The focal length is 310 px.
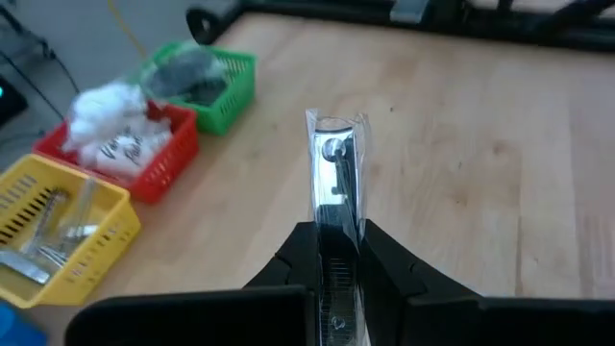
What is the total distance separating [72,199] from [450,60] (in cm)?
52.5

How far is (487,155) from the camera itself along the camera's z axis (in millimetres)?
345

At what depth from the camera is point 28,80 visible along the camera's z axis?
2.068m

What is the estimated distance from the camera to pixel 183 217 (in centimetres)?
33.8

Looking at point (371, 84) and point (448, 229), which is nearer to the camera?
point (448, 229)

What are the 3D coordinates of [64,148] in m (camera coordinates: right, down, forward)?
(-0.267, -0.030, 0.335)

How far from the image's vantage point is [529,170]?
0.328m

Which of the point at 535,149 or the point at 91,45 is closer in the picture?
the point at 535,149

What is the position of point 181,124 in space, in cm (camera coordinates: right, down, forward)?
(-14.9, -6.0, 36.0)

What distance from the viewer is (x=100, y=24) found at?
2.519 metres

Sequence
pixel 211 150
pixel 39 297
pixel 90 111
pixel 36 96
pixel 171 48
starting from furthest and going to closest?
pixel 36 96
pixel 171 48
pixel 211 150
pixel 90 111
pixel 39 297

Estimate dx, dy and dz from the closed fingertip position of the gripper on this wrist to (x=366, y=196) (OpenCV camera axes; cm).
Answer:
(5.0, 0.2, 22.0)

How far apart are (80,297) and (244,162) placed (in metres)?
0.205

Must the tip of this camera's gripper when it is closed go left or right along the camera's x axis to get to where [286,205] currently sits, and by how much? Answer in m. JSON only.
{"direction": "left", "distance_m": 0.035}

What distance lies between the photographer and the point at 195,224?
0.331 meters

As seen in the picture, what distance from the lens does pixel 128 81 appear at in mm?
355

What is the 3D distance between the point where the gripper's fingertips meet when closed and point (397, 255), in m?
0.034

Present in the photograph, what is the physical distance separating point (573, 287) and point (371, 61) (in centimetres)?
36.0

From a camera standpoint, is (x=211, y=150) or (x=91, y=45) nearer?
(x=211, y=150)

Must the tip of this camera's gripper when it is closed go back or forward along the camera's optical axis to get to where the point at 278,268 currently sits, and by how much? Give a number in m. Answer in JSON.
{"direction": "back", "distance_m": 0.039}

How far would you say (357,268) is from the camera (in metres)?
0.090

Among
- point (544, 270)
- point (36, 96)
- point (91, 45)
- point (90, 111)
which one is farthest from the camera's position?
point (91, 45)

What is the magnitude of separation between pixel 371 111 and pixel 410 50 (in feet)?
0.485

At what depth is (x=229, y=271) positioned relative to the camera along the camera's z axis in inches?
11.69

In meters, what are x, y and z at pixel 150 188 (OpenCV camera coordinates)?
(-0.169, 0.013, 0.328)

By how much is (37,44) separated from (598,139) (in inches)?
125.02

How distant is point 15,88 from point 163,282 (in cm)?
238.0
